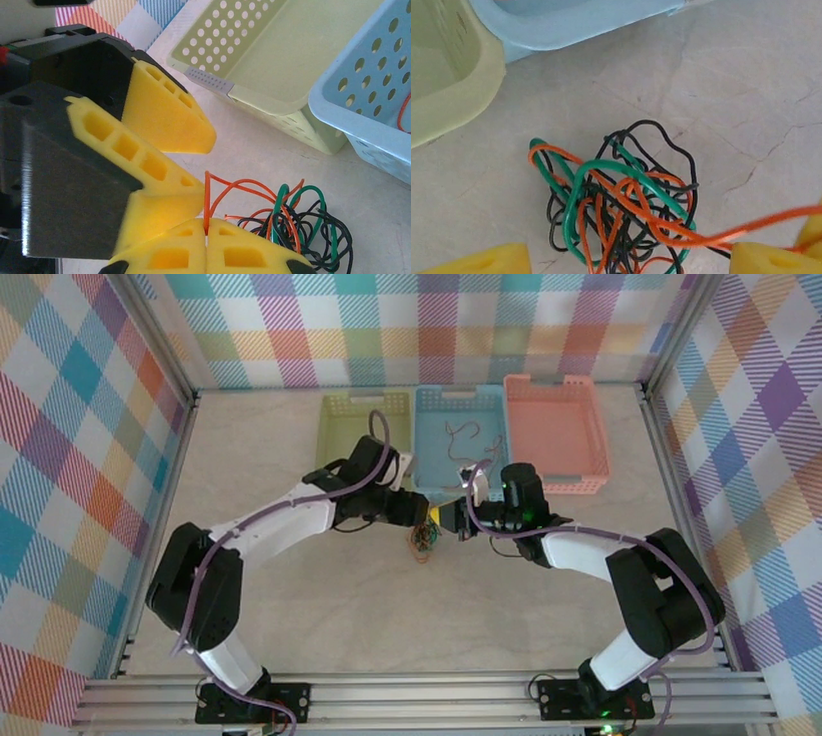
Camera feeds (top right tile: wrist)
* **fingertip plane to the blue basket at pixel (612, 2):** 5.8 cm
